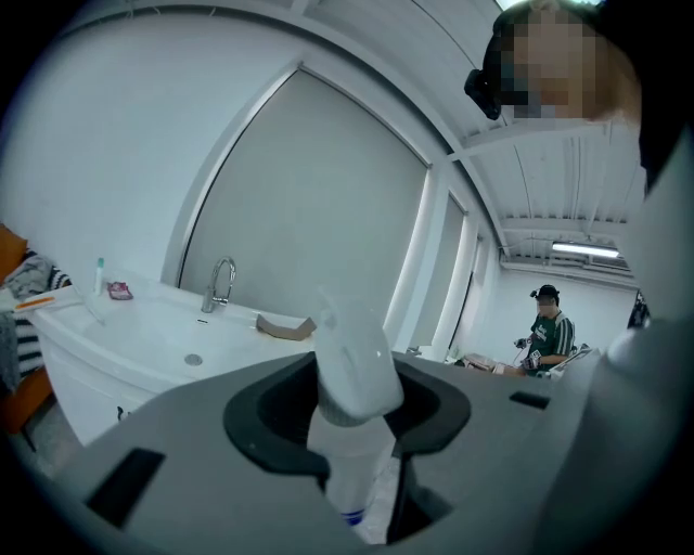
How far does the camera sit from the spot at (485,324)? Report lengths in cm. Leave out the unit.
278.8
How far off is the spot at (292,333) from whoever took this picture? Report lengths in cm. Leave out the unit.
74.5
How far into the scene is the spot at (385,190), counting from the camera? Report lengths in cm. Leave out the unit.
126.5
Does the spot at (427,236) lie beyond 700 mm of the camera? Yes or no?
Yes.
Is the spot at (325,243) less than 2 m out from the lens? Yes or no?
Yes.
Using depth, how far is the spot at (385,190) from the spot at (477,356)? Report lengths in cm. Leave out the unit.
314.4
